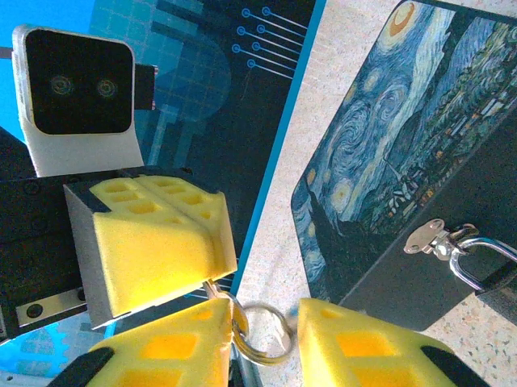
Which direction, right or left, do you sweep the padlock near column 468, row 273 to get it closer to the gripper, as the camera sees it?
Left

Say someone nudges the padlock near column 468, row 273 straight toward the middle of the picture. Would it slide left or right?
Left

